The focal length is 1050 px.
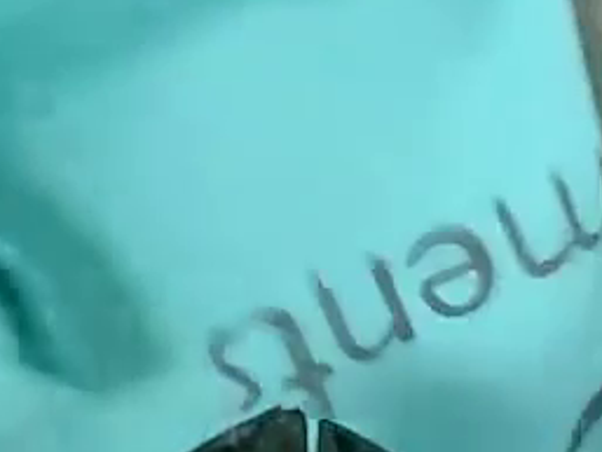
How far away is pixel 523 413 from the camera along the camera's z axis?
17.1 cm

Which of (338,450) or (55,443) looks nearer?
(338,450)

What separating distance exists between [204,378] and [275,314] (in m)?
0.015

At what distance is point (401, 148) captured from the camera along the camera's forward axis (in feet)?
0.556

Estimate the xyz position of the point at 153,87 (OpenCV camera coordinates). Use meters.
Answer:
(-0.023, -0.022, 0.169)

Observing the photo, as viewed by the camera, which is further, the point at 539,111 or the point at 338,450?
the point at 539,111

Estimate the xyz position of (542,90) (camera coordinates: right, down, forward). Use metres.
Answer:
(0.039, -0.022, 0.169)

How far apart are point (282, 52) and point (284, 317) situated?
0.042 m

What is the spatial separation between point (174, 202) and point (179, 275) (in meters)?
0.012

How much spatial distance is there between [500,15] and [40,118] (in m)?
0.074

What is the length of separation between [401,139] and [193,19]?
0.037 m

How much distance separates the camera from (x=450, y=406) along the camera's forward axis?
0.549ft

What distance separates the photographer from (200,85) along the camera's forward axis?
0.553 feet

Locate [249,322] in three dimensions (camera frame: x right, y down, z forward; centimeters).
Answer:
(-0.8, 1.5, 16.5)

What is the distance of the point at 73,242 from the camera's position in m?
0.169

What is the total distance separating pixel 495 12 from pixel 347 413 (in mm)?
68

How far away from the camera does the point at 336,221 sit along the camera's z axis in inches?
6.60

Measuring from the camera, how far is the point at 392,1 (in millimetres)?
168

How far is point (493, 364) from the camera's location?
0.556 ft

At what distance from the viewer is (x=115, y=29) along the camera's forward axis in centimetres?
16.7
